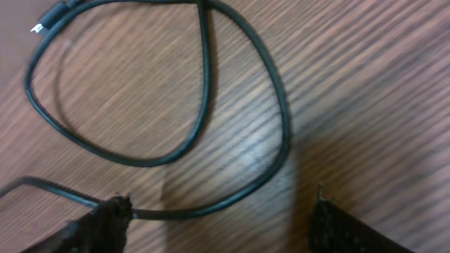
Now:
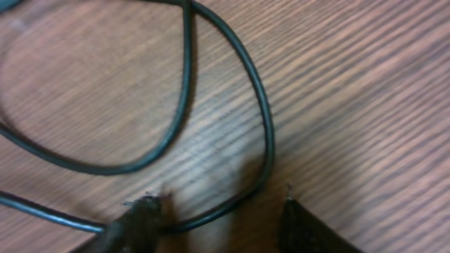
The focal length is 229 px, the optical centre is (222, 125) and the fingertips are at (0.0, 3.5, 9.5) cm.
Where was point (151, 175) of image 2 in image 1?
[185, 165]
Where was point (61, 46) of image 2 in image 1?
[102, 58]
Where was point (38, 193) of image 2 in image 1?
[100, 184]
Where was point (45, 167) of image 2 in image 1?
[102, 163]
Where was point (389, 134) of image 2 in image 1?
[425, 109]
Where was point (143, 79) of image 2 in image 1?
[171, 79]
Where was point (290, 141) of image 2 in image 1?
[311, 125]
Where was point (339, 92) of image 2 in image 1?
[363, 69]
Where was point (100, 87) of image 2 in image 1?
[137, 90]
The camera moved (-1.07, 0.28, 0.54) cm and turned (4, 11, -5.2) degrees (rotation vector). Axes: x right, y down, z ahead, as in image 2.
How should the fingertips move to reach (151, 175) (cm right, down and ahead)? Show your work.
Same point in image 1: (185, 165)
Lens distortion: small
With the camera's turn undone = (185, 165) rotated by (-4, -11, 5.2) degrees = (132, 178)
Parallax in x = 132 - 151 = -19 px
Pixels from centre = 132 - 222 = -90 px
Depth = (focal length * move right - pixels from centre * move ahead) / parallax = (229 * (-1.07) - (-90) * 0.54) / (-19) = (-245.03 - (-48.6)) / (-19) = -196.43 / (-19) = 10.3 cm
Right of the camera = (x - centre x) * depth / focal length = (151 - 222) * 10.3 / 229 = -3.2 cm
Down from the camera = (y - centre y) * depth / focal length = (175 - 125) * 10.3 / 229 = 2.2 cm
From the fingertips = (right, down, depth) - fingertips = (-3.2, 2.2, 10.3) - (0.0, 3.5, 9.5) = (-3.2, -1.3, 0.8) cm
Would the fingertips close on that exact spot? maybe
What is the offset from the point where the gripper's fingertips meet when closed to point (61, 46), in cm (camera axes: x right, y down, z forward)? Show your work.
Same point in image 1: (102, 58)
Lens distortion: small
With the camera's turn undone = (102, 58) rotated by (-4, -11, 5.2) degrees = (49, 54)
Parallax in x = 49 - 61 = -12 px
Pixels from centre = 49 - 222 = -173 px
Depth = (focal length * move right - pixels from centre * move ahead) / parallax = (229 * (-1.07) - (-173) * 0.54) / (-12) = (-245.03 - (-93.42)) / (-12) = -151.61 / (-12) = 12.6 cm
Right of the camera ≈ -9.0 cm
Down from the camera ≈ -4.4 cm
From the fingertips = (right, down, depth) - fingertips = (-9.0, -4.4, 12.6) - (0.0, 3.5, 9.5) = (-9.0, -7.9, 3.1) cm
Would the fingertips close on that exact spot? no
